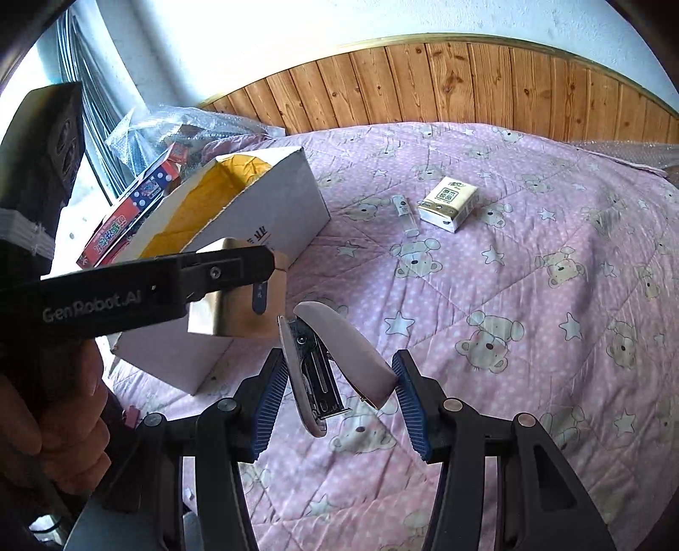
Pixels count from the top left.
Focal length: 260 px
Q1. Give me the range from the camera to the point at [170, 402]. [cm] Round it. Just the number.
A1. 26

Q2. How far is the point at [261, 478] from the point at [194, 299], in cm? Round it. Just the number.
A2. 19

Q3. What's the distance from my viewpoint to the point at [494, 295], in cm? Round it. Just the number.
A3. 23

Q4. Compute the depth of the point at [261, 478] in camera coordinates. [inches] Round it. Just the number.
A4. 7

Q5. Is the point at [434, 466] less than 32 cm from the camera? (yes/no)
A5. yes

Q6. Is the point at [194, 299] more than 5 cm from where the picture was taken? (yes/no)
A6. yes

